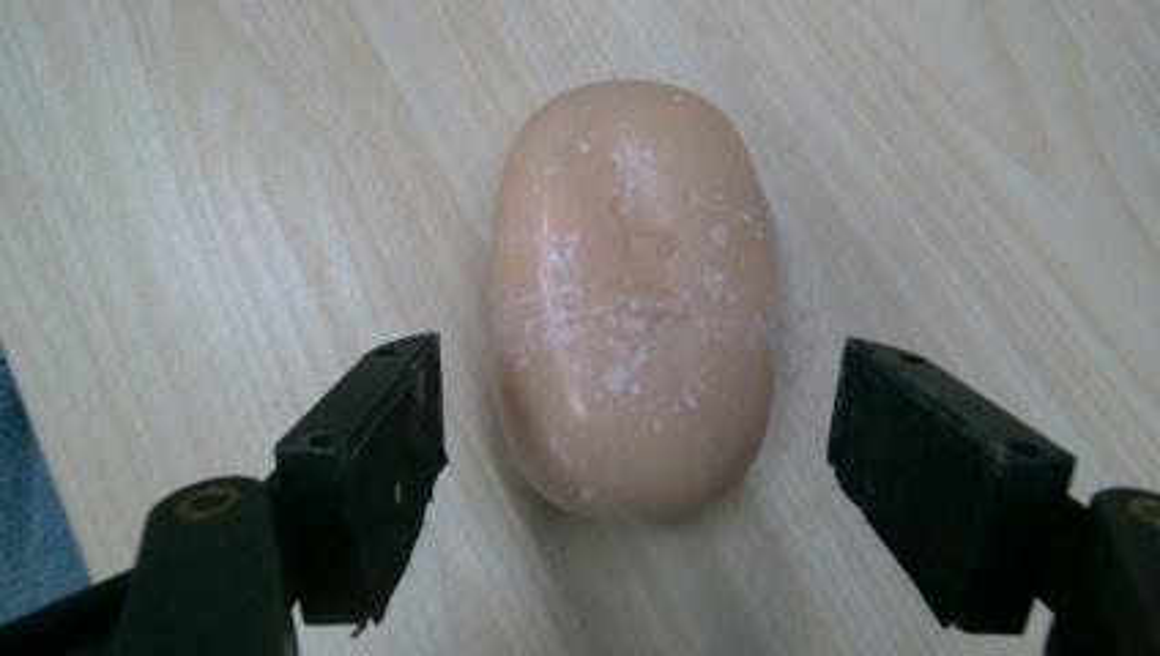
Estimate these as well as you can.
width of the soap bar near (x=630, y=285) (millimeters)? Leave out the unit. 56
